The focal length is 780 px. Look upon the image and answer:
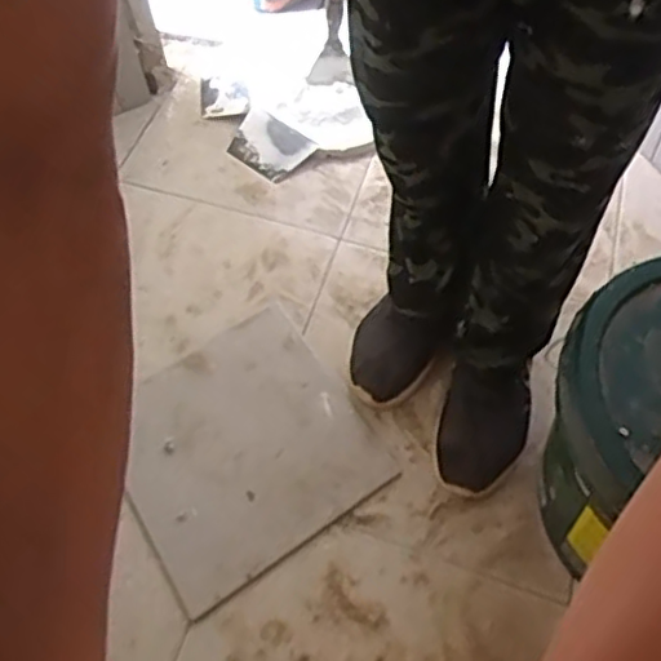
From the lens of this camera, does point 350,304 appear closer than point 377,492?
No

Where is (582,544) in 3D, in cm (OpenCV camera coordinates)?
(27.0, 22.1, 91.8)

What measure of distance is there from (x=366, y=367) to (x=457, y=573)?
0.897 feet

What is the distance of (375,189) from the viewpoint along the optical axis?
4.426 feet

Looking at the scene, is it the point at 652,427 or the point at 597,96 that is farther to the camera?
the point at 652,427

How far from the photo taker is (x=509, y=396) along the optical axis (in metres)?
1.08

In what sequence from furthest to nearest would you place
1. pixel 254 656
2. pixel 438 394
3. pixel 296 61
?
1. pixel 296 61
2. pixel 438 394
3. pixel 254 656

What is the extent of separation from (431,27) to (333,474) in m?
0.62

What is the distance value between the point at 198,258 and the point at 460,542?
561 millimetres

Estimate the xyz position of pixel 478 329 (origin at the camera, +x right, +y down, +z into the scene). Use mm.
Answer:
(185, -6, 1013)

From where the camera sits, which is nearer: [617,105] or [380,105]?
[617,105]

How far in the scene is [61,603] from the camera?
0.31 m

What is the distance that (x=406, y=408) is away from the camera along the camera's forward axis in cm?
114.1

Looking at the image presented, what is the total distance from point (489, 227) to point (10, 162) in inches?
32.79

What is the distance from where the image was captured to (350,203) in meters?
1.34

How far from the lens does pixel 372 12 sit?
2.264 feet

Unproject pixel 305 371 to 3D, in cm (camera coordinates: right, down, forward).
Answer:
(-3.8, 5.3, 118.0)

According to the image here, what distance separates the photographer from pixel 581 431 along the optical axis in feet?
2.49

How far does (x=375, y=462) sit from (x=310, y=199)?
471 millimetres

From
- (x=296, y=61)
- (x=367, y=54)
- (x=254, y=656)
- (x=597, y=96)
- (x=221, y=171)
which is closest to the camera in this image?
(x=597, y=96)

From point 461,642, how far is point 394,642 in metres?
0.08

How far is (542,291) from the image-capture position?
955 mm

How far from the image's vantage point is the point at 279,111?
144.3 cm
